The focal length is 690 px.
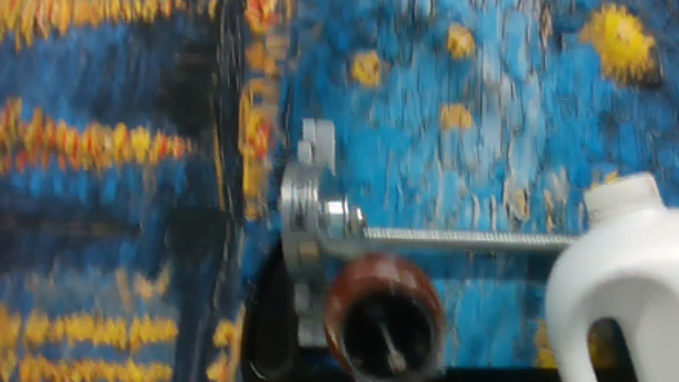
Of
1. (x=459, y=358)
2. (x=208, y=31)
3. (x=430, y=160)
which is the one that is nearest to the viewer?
(x=459, y=358)

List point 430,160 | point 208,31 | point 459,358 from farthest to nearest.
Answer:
point 208,31 → point 430,160 → point 459,358

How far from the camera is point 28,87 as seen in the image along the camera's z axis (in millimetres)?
550

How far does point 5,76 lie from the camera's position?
55.4cm

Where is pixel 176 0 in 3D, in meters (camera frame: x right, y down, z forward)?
(-0.125, -0.146, 0.553)

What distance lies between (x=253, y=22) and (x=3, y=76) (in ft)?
0.63

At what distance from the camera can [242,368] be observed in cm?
47.7

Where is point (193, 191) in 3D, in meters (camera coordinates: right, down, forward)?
(-0.106, 0.001, 0.519)

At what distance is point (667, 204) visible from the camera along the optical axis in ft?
1.56

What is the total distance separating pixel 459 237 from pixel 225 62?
0.22 meters

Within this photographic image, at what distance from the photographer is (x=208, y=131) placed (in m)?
0.53

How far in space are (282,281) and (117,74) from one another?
205mm

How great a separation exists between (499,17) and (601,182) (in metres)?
0.14

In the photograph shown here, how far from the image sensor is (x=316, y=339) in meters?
0.45

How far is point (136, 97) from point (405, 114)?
20.3 cm

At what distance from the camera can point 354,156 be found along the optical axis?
511 millimetres

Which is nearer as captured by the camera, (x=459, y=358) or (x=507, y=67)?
(x=459, y=358)

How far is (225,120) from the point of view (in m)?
0.53

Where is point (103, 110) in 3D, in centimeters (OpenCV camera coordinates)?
(-17.5, -6.0, 54.0)

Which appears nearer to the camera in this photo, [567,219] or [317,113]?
[567,219]

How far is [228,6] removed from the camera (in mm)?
547

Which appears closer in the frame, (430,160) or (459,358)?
(459,358)

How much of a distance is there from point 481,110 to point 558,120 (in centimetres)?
5.6
